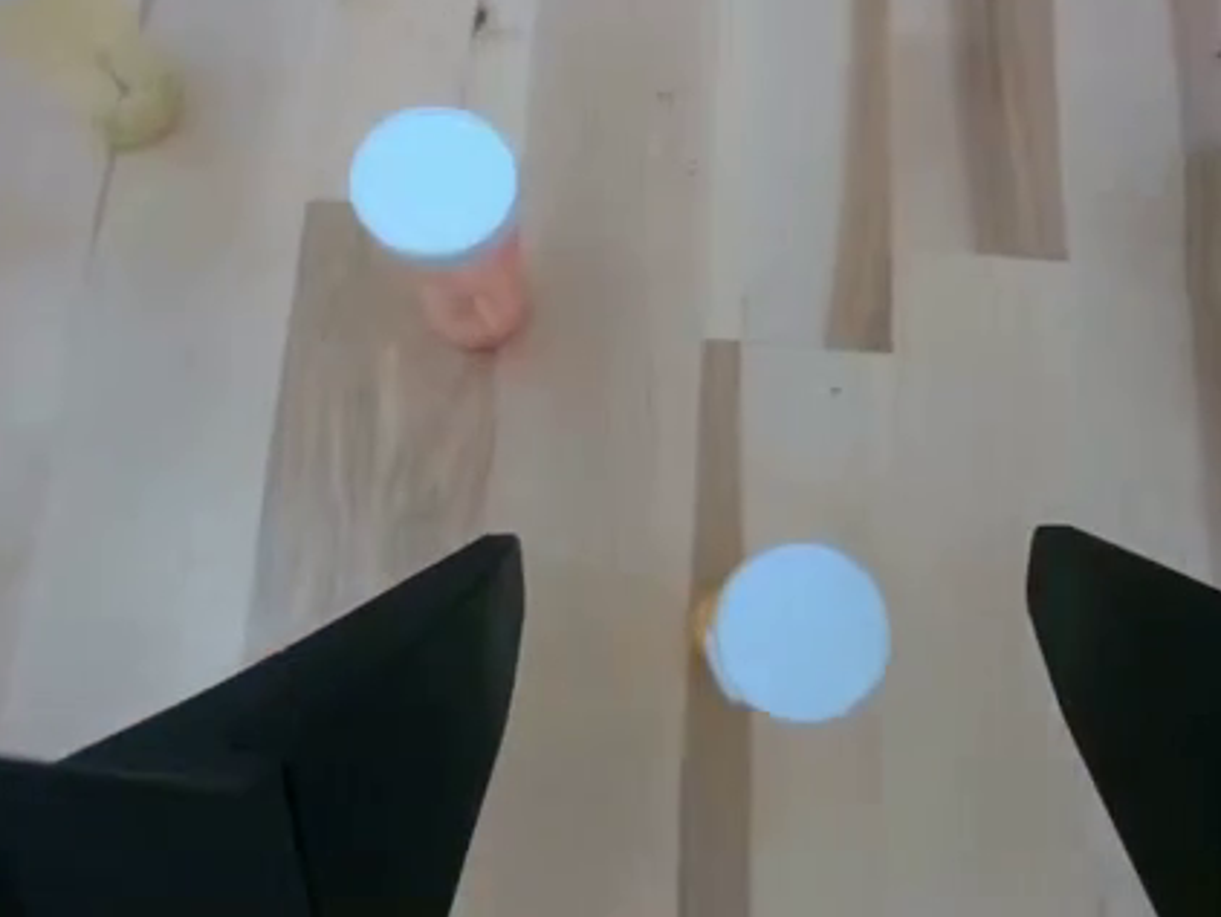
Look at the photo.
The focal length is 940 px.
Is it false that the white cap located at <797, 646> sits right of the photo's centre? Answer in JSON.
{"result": "no"}

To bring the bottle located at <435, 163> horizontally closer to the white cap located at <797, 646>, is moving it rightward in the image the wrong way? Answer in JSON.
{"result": "no"}

